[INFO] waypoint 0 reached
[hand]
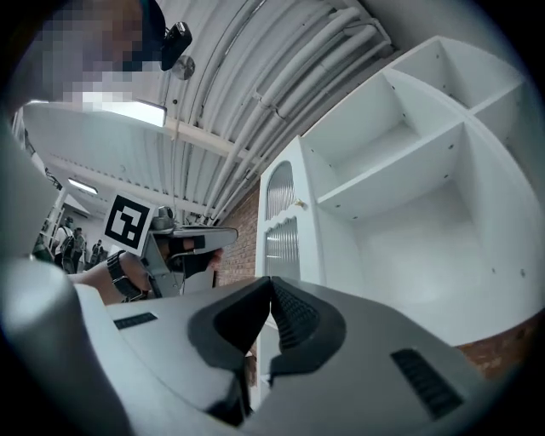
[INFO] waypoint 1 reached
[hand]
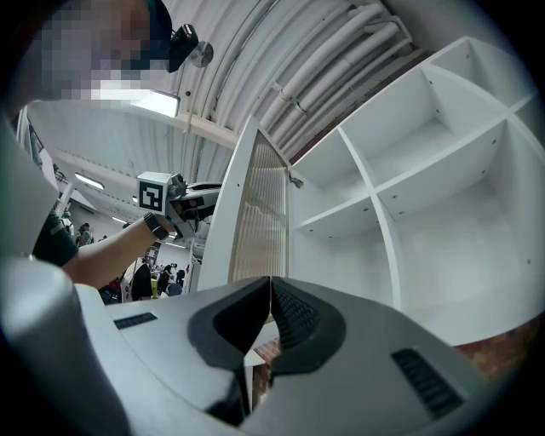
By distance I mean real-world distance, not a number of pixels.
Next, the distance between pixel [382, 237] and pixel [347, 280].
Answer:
Approximately 212 mm.
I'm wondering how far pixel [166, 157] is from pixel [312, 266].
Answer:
It's about 2476 mm.
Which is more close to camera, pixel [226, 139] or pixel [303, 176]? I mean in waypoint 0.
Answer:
Closer: pixel [303, 176]
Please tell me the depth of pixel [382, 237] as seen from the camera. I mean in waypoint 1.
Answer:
About 369 mm from the camera.
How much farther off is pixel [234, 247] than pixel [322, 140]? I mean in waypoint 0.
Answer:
It's 1169 mm farther away.
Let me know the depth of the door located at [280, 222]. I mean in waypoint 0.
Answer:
411 mm from the camera.
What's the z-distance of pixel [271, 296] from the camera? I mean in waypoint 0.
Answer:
It's about 99 mm away.
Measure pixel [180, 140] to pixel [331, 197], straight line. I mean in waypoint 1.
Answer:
Around 1991 mm, point to point.
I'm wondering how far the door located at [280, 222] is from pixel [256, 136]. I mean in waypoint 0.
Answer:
Somewhere around 1306 mm.
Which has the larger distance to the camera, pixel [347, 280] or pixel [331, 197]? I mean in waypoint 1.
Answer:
Pixel [331, 197] is the more distant one.
